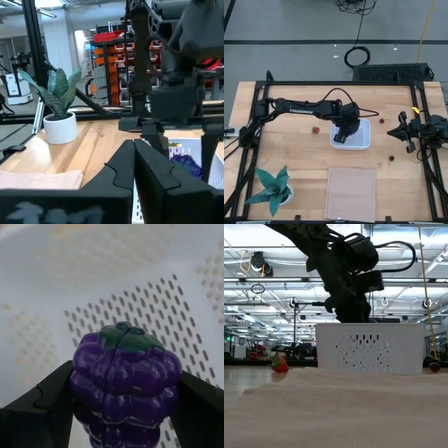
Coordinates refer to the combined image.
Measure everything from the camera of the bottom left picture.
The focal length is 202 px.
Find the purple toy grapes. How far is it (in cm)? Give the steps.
Pixel: (123, 376)
Opposite edges: (69, 384), (176, 384)
Span in the image = 176 - 69 = 107 px
Actual span ≈ 4.2 cm
Distance from the camera = focal length * actual span / span in the image = 202 * 4.2 / 107 = 7.9 cm
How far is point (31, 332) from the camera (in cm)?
14.5
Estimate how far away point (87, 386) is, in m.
0.08
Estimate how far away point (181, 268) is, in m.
0.17
